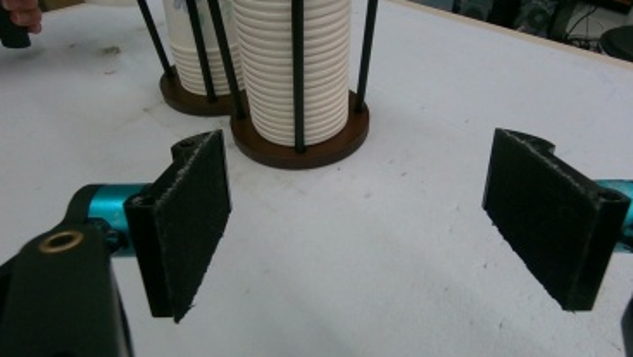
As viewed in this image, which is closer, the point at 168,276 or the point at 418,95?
the point at 168,276

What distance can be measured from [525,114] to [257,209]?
23.1 centimetres

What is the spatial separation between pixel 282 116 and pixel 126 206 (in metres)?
0.179

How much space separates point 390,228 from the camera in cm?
22.0

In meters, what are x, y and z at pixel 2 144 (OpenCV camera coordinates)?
(-0.241, -0.027, 0.293)

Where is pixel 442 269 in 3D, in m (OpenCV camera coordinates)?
(0.067, 0.049, 0.198)

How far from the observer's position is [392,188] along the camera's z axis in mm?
245

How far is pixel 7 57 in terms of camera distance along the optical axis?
16.14 inches

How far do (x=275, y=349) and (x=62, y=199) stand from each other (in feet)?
0.579

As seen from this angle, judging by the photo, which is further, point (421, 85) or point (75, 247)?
point (421, 85)

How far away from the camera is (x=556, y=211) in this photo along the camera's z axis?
0.080 metres

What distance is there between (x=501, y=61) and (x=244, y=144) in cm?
28.0

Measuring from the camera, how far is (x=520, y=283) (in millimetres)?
190

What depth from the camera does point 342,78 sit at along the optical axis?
0.808ft

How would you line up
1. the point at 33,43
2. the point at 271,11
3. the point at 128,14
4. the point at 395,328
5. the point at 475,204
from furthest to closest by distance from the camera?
the point at 128,14 > the point at 33,43 > the point at 475,204 > the point at 271,11 > the point at 395,328

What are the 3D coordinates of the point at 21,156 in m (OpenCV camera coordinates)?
(-0.218, -0.017, 0.282)

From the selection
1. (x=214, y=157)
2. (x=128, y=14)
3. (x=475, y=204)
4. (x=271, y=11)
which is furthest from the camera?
(x=128, y=14)

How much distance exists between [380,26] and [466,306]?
0.363 metres

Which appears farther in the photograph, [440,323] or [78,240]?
[440,323]

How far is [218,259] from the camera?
20.8 centimetres

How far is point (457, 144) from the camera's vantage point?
0.908 ft

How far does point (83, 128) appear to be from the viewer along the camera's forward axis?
12.04 inches

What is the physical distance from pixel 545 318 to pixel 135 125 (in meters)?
0.309
